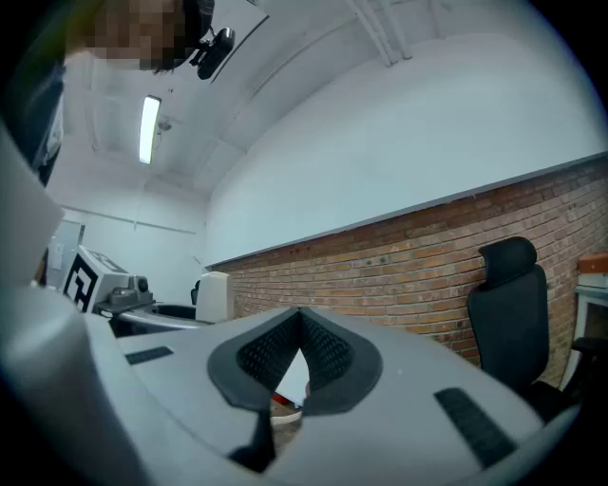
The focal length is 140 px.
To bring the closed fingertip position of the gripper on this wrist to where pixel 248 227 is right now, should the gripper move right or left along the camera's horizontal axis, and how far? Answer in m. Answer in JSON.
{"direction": "left", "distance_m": 0.610}

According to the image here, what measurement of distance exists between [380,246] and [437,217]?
1.185ft

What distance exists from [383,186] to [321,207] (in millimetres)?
403

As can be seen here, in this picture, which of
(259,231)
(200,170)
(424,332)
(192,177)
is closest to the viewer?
(424,332)

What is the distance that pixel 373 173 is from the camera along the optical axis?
0.735 meters

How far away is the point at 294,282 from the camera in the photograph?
116.7 cm

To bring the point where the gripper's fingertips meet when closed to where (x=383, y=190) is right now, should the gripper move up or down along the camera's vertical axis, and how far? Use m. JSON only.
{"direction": "up", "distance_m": 0.323}

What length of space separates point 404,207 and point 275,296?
1239 mm

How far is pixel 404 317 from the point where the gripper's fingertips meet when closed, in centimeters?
85.3

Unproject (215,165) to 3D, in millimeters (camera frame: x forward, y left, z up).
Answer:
(2192, 1617, 1361)

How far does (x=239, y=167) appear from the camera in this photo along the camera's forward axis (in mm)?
2032

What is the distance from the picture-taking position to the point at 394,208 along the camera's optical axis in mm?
647

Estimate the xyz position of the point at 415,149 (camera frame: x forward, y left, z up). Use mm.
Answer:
(586, -604, 495)

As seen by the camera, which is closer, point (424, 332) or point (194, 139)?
point (424, 332)

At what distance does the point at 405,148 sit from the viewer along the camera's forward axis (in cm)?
62.3

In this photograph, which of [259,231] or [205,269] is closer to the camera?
[259,231]

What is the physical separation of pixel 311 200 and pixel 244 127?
168.8 cm

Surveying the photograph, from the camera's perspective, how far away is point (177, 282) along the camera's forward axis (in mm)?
2131

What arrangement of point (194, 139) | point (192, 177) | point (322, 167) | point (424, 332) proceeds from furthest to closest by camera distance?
point (192, 177), point (194, 139), point (322, 167), point (424, 332)

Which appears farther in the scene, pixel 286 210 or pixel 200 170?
pixel 200 170

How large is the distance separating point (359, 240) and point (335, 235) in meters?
0.175

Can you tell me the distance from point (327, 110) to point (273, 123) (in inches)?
38.03

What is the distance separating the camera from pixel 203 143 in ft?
5.830

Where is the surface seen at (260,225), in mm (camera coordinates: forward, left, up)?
(1368, 426, 147)

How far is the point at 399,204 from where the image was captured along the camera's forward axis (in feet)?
2.080

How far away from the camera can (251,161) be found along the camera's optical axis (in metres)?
1.783

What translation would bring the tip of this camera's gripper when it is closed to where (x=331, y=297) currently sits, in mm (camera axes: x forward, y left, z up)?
(837, -192, -342)
